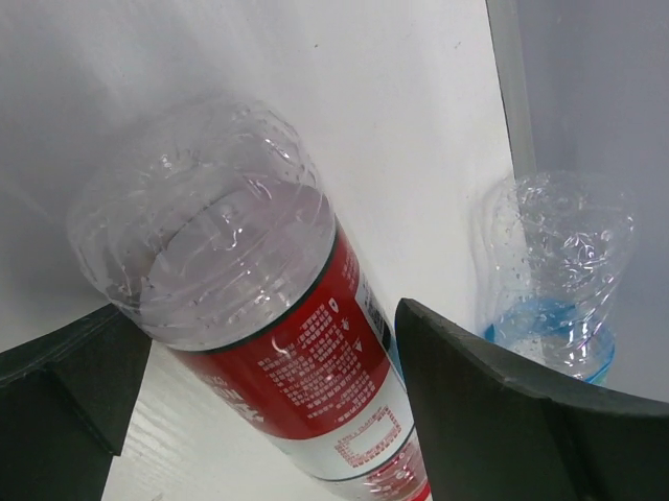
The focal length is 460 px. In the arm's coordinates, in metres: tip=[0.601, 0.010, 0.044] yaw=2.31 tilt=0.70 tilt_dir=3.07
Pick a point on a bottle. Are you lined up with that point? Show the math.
Bottle: pixel (210, 244)
Where the gripper would land if it went straight down: (271, 305)
Gap right in the image ~ -0.028 m
Gap up in the image ~ 0.036 m
Image right, in the arm's axes = (cos(yaw), sin(yaw)) = (cos(2.31), sin(2.31)) = (-0.674, 0.739)
Image up, in the arm's axes = (-sin(yaw), cos(yaw)) = (-0.739, -0.674)
Move = gap right * image right + gap up * image up = -0.028 * (-0.674, 0.739) + 0.036 * (-0.739, -0.674) = (-0.008, -0.045) m
New position = tip + move = (0.601, 0.010) + (-0.008, -0.045) = (0.593, -0.035) m
Distance to move = sqrt((-0.008)**2 + (-0.045)**2) = 0.046 m
Lined up (within 0.02 m)? 0.046 >= 0.02, so no
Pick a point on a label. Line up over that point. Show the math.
Label: pixel (306, 378)
Where the gripper would land if it went straight down: (271, 305)
Gap right in the image ~ -0.010 m (measured in the arm's xy plane; from this camera angle, the point appears right of the landing spot)
Gap up in the image ~ 0.000 m
Image right, in the arm's axes = (cos(yaw), sin(yaw)) = (cos(2.31), sin(2.31)) = (-0.674, 0.739)
Image up, in the arm's axes = (-sin(yaw), cos(yaw)) = (-0.739, -0.674)
Move = gap right * image right + gap up * image up = -0.010 * (-0.674, 0.739) + 0.000 * (-0.739, -0.674) = (0.007, -0.007) m
New position = tip + move = (0.601, 0.010) + (0.007, -0.007) = (0.608, 0.003) m
Distance to move = sqrt(0.007**2 + (-0.007)**2) = 0.010 m
Lined up before the move (within 0.02 m)? 0.010 < 0.02, so yes
